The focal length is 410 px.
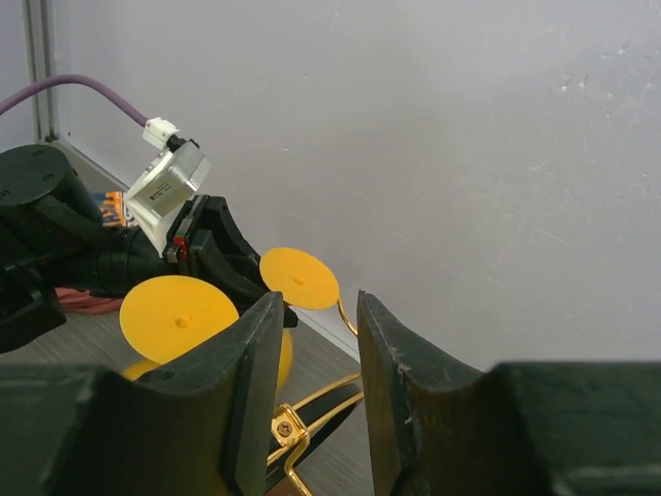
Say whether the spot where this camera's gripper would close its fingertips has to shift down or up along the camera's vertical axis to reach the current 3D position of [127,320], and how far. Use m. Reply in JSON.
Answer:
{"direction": "down", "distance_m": 0.023}

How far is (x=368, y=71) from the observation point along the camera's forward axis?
0.47 metres

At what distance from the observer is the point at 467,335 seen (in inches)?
22.15

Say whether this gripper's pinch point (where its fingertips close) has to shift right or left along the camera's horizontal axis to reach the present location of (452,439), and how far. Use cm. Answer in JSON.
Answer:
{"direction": "right", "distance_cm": 1.8}

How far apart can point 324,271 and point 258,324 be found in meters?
0.27

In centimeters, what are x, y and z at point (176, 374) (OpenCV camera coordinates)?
(-2.7, 2.2, 7.4)

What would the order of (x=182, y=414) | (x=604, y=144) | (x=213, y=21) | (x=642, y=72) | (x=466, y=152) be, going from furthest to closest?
(x=213, y=21)
(x=466, y=152)
(x=604, y=144)
(x=642, y=72)
(x=182, y=414)

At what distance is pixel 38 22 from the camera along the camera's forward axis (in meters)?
0.66

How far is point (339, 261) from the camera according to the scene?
0.61m

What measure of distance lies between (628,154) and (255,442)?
448 millimetres

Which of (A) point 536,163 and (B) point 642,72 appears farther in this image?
(A) point 536,163

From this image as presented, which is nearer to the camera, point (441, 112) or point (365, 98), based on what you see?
point (441, 112)

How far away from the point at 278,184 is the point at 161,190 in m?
0.33

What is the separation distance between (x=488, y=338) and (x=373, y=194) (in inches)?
9.82

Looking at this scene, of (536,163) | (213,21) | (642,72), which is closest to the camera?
(642,72)

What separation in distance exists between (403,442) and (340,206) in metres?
0.51

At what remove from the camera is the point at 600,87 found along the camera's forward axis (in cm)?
37.7

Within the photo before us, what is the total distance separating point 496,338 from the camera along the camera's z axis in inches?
21.38

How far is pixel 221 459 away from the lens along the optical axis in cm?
6.9

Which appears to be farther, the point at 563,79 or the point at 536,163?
the point at 536,163

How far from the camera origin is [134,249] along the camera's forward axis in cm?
31.2

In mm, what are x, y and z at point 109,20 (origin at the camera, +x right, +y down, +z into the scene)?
(-329, -356, 615)

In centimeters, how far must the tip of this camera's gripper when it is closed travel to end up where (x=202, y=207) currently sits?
20.5

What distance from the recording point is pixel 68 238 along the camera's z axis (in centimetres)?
28.2

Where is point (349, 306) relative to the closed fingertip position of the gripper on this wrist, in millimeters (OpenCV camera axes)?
(41, 67, 489)

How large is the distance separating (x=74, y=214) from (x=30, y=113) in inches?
25.46

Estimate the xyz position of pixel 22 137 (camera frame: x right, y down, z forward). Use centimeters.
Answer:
(-57.4, -21.7, 76.1)
